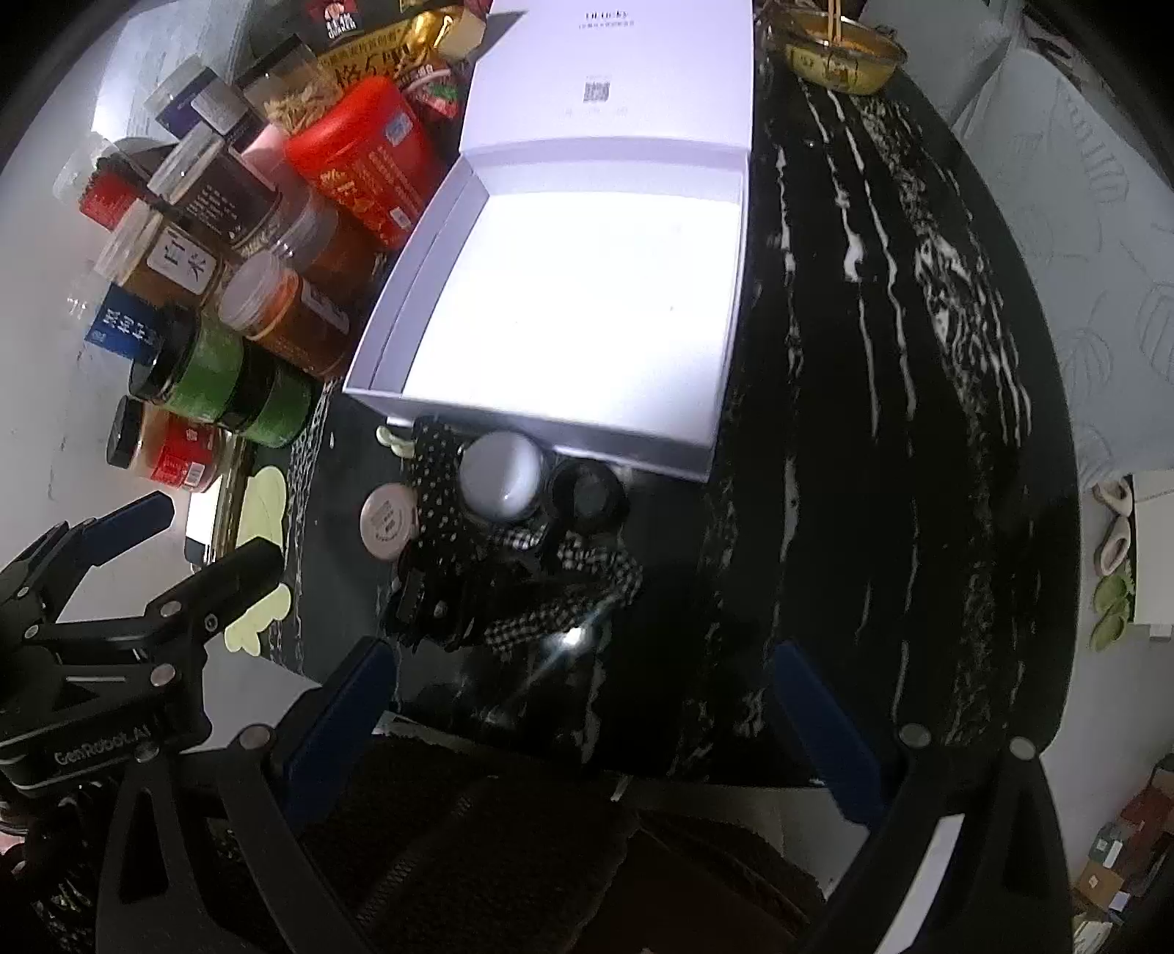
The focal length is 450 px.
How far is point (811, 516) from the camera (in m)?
0.239
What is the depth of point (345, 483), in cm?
31.5
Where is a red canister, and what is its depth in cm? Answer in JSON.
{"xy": [366, 158], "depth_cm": 22.6}
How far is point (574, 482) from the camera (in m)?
0.269
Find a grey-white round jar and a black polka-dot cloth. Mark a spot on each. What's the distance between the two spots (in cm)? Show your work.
Grey-white round jar: pixel (503, 472), depth ≈ 24.7 cm
Black polka-dot cloth: pixel (436, 483), depth ≈ 24.9 cm
Difference in the image plane ≈ 4.1 cm
Depth difference = 24.9 - 24.7 = 0.2 cm
Distance = √(difference in the image plane² + depth difference²) = √(4.1² + 0.2²) = 4.1 cm
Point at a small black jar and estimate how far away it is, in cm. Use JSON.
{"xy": [587, 497], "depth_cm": 26.7}
